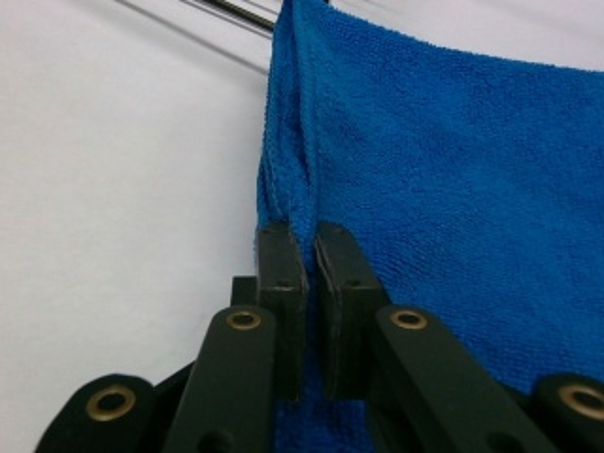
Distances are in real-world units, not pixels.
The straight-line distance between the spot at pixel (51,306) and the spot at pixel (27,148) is 0.073 metres.
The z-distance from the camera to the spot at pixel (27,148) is 0.162 metres.
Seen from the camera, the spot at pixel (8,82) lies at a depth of 0.178 metres.
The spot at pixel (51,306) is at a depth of 0.133 metres.
